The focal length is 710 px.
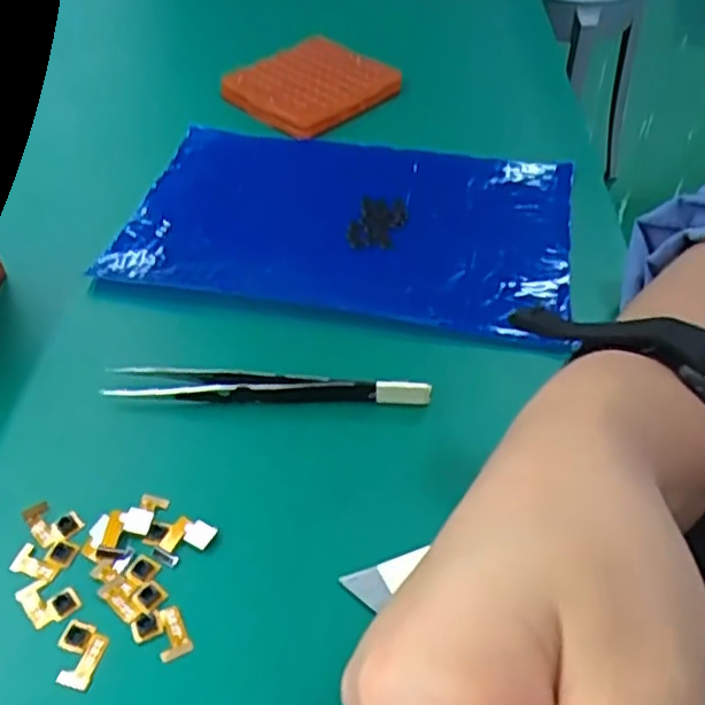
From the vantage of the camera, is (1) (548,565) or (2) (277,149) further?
(2) (277,149)

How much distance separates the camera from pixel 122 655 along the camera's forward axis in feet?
0.712

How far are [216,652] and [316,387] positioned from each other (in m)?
0.104

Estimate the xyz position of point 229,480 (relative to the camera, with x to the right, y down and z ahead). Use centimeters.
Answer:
(-4.5, 4.7, 25.9)

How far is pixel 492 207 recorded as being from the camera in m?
0.386

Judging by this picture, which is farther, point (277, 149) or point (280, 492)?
point (277, 149)

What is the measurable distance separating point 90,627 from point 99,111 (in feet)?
2.005

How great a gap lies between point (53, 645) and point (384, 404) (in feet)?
0.463

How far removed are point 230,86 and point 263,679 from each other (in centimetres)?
36.4

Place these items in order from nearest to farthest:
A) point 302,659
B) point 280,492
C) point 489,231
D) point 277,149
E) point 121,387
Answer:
point 302,659
point 280,492
point 121,387
point 489,231
point 277,149

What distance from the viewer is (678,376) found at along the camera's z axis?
19.4 centimetres

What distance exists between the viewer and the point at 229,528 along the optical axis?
0.246m

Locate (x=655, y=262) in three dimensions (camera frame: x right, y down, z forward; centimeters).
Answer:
(12.8, -3.8, 30.3)

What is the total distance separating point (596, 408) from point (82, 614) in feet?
0.552

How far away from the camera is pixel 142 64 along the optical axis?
665 millimetres

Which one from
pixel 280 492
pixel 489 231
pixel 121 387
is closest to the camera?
pixel 280 492

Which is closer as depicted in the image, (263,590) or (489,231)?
(263,590)

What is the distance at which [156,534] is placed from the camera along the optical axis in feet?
0.800

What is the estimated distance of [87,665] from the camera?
0.215 meters

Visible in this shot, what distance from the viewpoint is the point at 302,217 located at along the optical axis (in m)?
0.431

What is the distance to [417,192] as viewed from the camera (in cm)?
38.7

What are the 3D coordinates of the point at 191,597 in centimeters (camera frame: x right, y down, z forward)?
(-5.2, 7.9, 22.9)

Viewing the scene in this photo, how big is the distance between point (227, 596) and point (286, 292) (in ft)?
0.785
